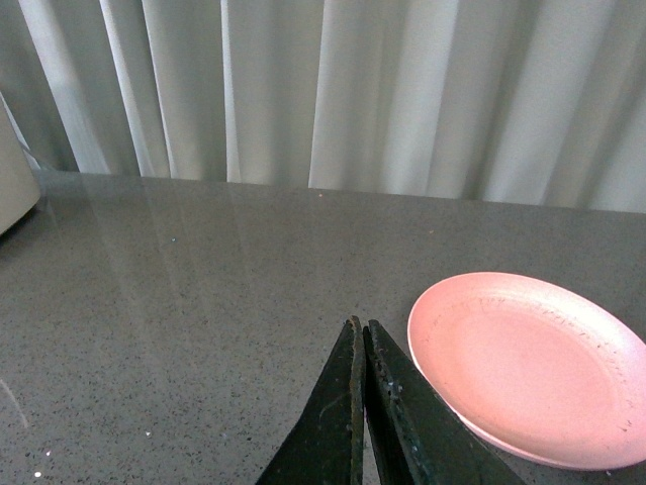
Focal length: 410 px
Give the depth of the surface at (552, 58) relative to the camera. Answer: 0.557 m
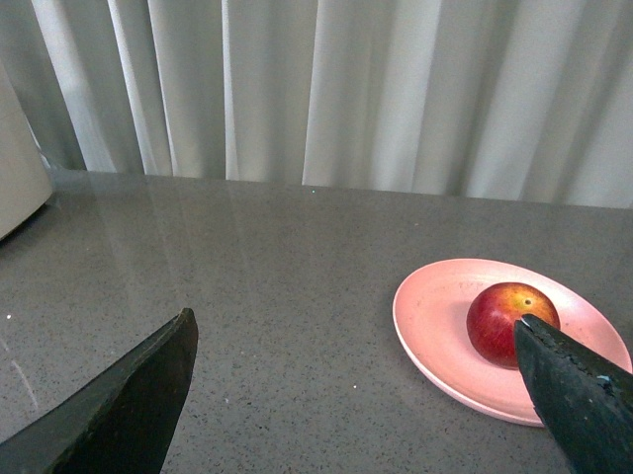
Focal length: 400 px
Give the depth of the surface at (60, 180) relative to the camera. Answer: 0.789 m
